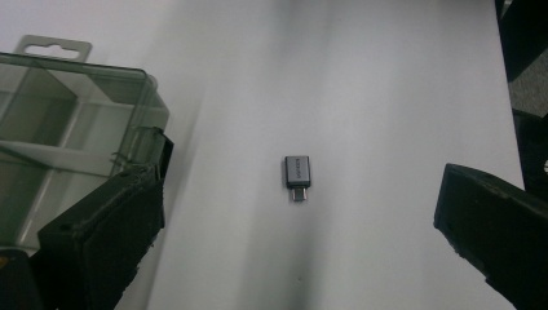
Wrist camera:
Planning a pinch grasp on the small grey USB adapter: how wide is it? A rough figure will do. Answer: ~13 mm.
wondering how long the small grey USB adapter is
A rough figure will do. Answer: ~26 mm.
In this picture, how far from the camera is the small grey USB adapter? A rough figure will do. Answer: ~168 mm.
